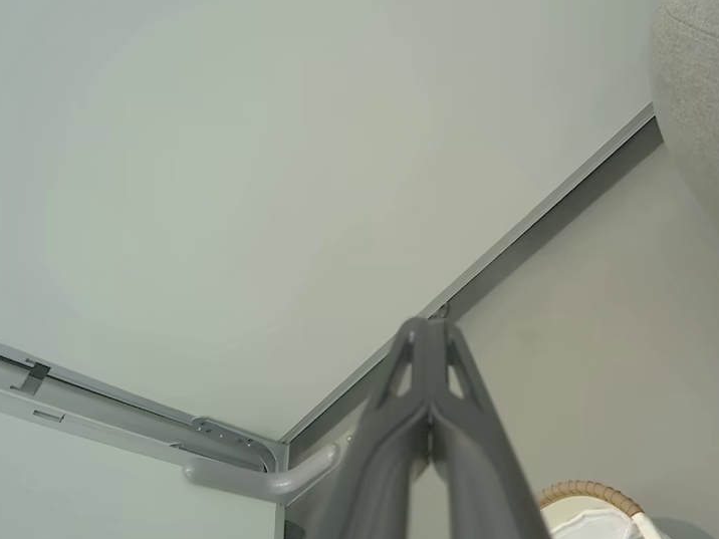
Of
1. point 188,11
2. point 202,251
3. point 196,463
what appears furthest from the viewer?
point 196,463

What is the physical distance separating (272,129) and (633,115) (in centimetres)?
45.2

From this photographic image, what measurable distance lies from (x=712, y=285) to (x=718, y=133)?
0.31 metres

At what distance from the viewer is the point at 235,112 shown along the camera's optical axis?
0.58 metres

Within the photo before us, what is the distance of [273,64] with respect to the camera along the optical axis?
55.2 cm

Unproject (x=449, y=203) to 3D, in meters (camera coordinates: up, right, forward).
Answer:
(0.089, 0.123, 0.661)

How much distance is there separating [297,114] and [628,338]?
464mm

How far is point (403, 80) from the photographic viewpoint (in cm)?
56.8

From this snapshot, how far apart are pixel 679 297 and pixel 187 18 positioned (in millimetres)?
603

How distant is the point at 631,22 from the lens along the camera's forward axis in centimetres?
54.0

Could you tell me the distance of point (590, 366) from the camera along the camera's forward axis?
56.3cm

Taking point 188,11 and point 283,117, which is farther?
point 283,117

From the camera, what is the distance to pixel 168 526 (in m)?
0.68

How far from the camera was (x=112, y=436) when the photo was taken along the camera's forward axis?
2.371 ft

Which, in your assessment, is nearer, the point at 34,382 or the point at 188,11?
the point at 188,11

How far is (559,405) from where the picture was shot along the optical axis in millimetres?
571

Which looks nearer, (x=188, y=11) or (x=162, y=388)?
(x=188, y=11)

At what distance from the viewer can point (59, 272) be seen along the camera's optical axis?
2.242ft

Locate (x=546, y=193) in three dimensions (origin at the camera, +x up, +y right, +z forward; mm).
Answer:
(105, 259, 660)

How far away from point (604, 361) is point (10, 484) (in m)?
0.72

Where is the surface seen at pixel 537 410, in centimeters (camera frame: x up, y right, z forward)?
(-17.8, 22.6, 59.4)

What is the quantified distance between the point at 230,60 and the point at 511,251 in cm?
49.6

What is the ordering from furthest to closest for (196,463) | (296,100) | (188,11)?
1. (196,463)
2. (296,100)
3. (188,11)
